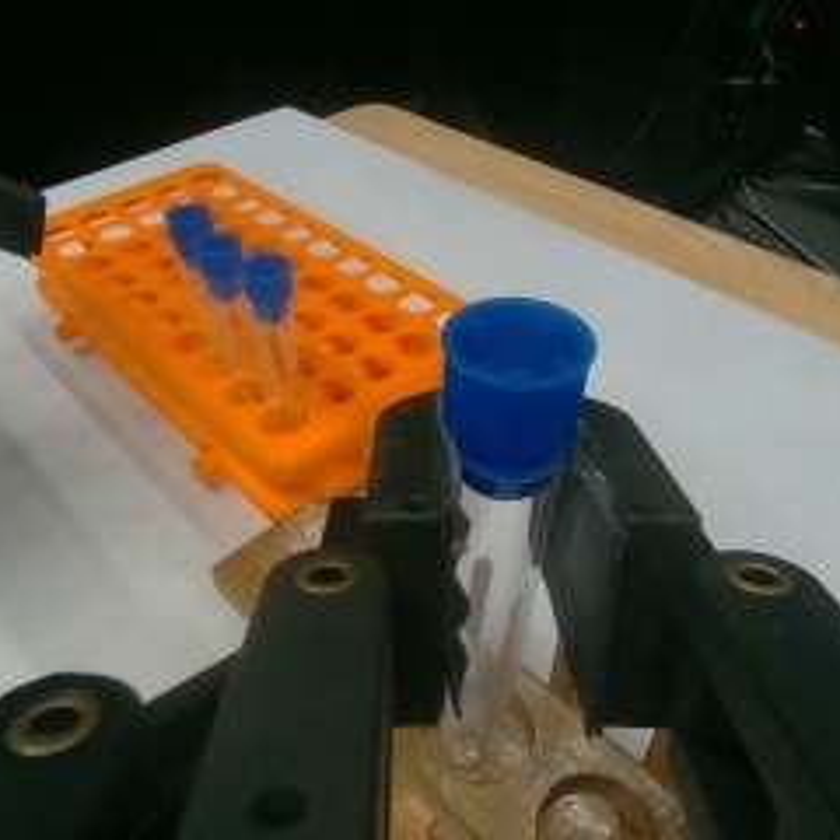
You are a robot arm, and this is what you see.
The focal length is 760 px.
### Which direction, right or left as seen in the image, should the blue cap at pixel (519, 341) be nudged to get it closer to the blue-capped test tube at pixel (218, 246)?
Options: left | right
left

### If a divider is placed between the blue cap at pixel (519, 341) and the blue-capped test tube, on which side of it in the image does the blue-capped test tube end up, right or left?
Options: left | right
left

### A robot must accept the correct claim about distance to the camera. Which does it accept: the blue-capped test tube is nearer or the blue cap at pixel (519, 341) is nearer?
Options: the blue-capped test tube is nearer | the blue cap is nearer
the blue cap is nearer

